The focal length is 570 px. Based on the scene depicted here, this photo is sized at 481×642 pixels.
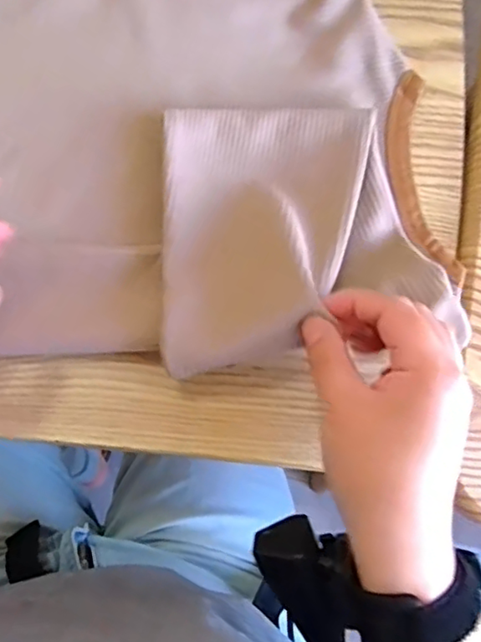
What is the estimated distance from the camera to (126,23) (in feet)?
1.321

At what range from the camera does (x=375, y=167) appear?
1.285 ft

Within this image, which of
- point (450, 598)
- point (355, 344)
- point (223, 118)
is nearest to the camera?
point (450, 598)

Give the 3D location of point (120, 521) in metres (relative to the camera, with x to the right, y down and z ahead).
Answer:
(-0.118, 0.194, 0.536)

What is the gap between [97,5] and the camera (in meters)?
0.405

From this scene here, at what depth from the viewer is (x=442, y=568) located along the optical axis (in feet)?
0.857

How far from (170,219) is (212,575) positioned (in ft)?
0.999

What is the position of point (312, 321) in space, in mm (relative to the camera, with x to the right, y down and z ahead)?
(33, 1, 300)

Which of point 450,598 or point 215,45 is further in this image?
point 215,45

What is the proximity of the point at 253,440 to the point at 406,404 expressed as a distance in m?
0.116

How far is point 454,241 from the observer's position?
0.400 meters

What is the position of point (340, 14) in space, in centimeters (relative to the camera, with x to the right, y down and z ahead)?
(6.4, -20.9, 41.8)

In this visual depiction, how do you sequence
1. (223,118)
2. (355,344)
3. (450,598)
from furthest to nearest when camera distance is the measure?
(223,118)
(355,344)
(450,598)

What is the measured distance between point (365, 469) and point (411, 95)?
0.267 metres

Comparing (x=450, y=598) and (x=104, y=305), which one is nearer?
(x=450, y=598)

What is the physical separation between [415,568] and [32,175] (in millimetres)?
314

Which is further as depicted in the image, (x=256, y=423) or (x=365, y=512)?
(x=256, y=423)

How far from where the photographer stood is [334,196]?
0.359 metres

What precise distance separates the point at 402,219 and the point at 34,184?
241mm

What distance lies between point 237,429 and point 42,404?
0.120 metres

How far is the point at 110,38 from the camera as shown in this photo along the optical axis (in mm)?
400

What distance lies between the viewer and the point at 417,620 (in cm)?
25.1

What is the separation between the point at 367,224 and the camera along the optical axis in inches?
15.13
